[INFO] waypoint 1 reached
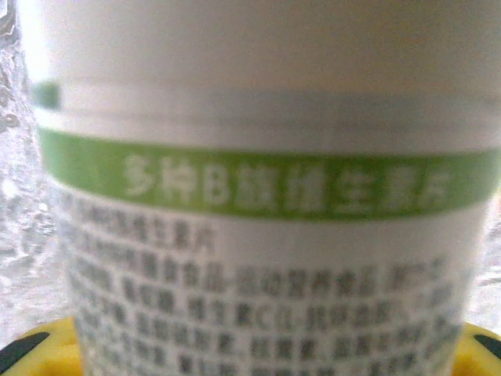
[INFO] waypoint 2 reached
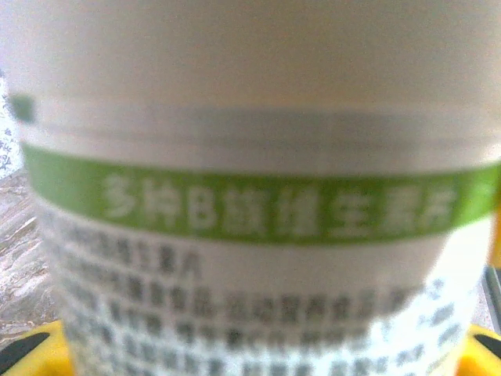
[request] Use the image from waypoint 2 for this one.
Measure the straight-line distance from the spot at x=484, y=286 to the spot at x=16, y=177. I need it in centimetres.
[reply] Somewhere around 70.6 cm.
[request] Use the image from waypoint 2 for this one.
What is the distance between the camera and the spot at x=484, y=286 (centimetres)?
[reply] 38.0 cm from the camera.
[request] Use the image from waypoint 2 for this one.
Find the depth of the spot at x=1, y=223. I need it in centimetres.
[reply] I'd estimate 41.9 cm.
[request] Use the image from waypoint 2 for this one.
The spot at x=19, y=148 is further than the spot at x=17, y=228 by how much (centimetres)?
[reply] Around 10.2 cm deeper.
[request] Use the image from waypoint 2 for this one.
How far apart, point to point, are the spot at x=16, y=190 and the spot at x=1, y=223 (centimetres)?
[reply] Just about 7.4 cm.
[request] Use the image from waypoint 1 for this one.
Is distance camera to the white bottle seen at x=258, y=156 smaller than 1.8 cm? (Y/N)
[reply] N
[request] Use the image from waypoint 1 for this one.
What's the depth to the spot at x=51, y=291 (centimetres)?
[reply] Roughly 24.7 cm.
